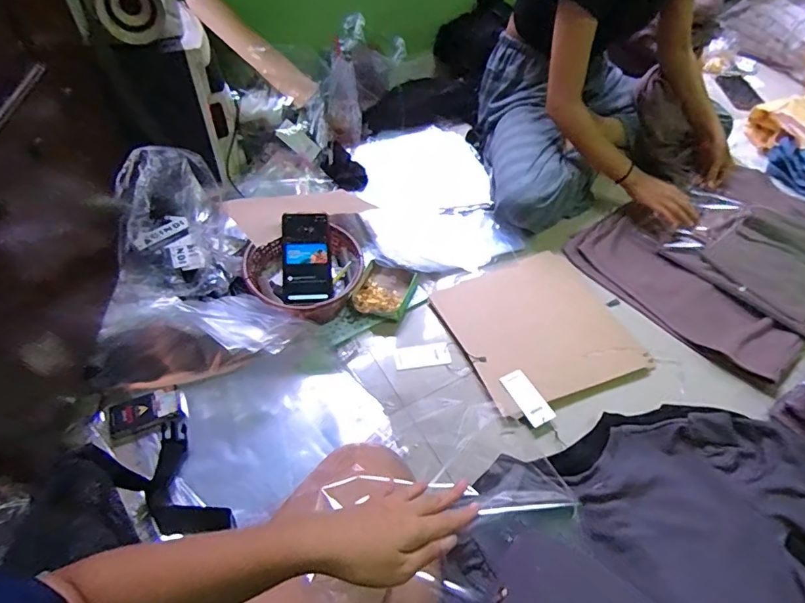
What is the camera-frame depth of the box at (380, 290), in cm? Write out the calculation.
Opposite edges: (360, 285), (412, 300)
True size across the view ~ 9.3 cm
Size in pixels = sqrt((412 - 360)**2 + (300 - 285)**2) = 54 px
Focal length ~ 490 px
Depth = focal length * true size / size in pixels = 490 * 9.3 / 54 = 84.4 cm
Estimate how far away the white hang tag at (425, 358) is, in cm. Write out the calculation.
Opposite edges: (394, 360), (449, 352)
True size across the view ~ 9.0 cm
Size in pixels = sqrt((449 - 394)**2 + (360 - 352)**2) = 56 px
Depth = focal length * true size / size in pixels = 490 * 9.0 / 56 = 78.8 cm
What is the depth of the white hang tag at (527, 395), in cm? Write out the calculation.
Opposite edges: (509, 373), (546, 423)
True size across the view ~ 9.3 cm
Size in pixels = sqrt((546 - 509)**2 + (423 - 373)**2) = 62 px
Depth = focal length * true size / size in pixels = 490 * 9.3 / 62 = 73.5 cm
